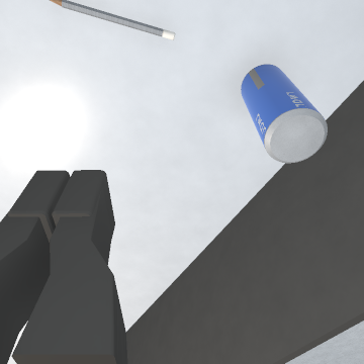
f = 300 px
1. Tell me the distance between the can seen at column 282, row 115 and the pencil seen at column 114, row 18.
Options: 20cm | 30cm | 63cm | 43cm
20cm
2. Range to the can seen at column 282, row 115?
Options: 25cm | 10cm | 16cm
25cm
3. Find the difference in distance from the camera, point column 189, row 252 versus the pencil seen at column 114, row 18.
Options: 35cm | 23cm
23cm
4. am i right that point column 120, row 135 is further from camera than point column 356, row 218
Options: No | Yes
No
5. Checking: how far is point column 267, row 53 from my camera right now?
Options: 34cm | 12cm | 20cm
34cm
6. Would you say point column 361, row 267 sits under 30cm away from the camera?
Options: No | Yes
No
